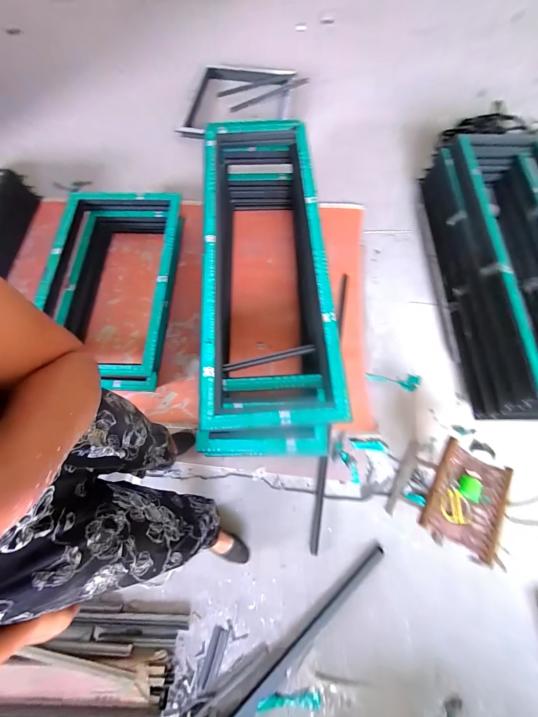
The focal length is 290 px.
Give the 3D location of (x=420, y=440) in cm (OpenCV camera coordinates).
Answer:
(67.6, 36.6, 128.1)

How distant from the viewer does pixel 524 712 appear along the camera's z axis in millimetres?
977

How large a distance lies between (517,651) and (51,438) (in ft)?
5.579

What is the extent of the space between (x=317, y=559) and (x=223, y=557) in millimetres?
367

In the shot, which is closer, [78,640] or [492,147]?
[78,640]

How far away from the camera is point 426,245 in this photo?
1.509 metres

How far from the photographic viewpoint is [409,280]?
1.503 meters

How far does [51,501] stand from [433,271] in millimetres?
1694

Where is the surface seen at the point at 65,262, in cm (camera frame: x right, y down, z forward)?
(-111.7, -52.9, 157.9)

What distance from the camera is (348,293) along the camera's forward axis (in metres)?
1.519

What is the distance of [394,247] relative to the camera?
62.50 inches

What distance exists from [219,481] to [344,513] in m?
0.536

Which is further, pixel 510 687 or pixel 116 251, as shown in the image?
pixel 116 251

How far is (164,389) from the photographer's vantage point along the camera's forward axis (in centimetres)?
132.9

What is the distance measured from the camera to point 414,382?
1.349 metres

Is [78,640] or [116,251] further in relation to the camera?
[116,251]

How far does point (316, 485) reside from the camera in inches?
47.41

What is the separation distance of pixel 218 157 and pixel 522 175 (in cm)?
158.1

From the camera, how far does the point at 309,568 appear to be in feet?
3.698

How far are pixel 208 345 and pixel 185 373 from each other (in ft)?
1.392

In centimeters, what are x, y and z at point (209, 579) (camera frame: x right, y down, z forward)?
(-23.0, 85.8, 111.7)
